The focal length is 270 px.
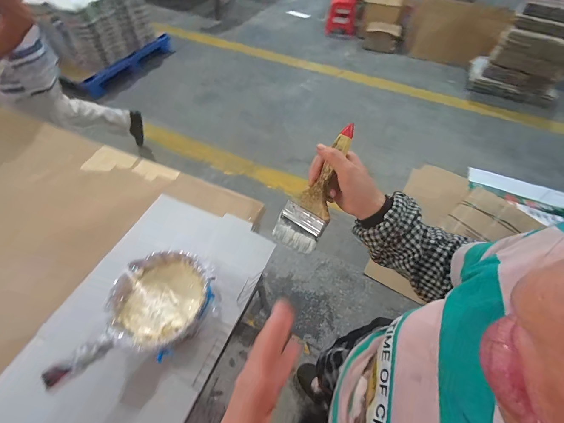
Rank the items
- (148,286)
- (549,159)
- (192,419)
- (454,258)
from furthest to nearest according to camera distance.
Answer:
(549,159), (192,419), (148,286), (454,258)

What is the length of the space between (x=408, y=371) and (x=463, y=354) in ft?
0.158

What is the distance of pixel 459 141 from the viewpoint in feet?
6.226

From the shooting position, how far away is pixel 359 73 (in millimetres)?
2266

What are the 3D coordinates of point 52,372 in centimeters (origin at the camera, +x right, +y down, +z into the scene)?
(-36.6, 25.7, 43.7)

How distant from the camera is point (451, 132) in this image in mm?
1914

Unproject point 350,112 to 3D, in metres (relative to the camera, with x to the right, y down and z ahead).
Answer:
(0.500, -0.720, 2.008)

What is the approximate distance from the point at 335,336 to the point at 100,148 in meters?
1.137

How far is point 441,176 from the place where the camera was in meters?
1.604

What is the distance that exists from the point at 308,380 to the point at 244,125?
1.621 meters

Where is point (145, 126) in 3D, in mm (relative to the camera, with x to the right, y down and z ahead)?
(-832, -520, 1675)

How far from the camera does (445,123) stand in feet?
6.414

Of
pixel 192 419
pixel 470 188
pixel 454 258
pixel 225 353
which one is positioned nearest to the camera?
pixel 454 258

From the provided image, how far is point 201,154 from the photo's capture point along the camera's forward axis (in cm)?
175.3

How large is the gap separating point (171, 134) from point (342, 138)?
1.589 metres

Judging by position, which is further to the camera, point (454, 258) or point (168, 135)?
point (168, 135)

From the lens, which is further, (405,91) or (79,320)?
(405,91)

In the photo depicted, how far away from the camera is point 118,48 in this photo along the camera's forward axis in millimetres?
2007

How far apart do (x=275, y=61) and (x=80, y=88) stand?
150.8cm

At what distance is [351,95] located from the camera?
2.120 m

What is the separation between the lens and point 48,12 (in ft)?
5.514

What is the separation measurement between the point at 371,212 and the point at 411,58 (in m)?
2.606
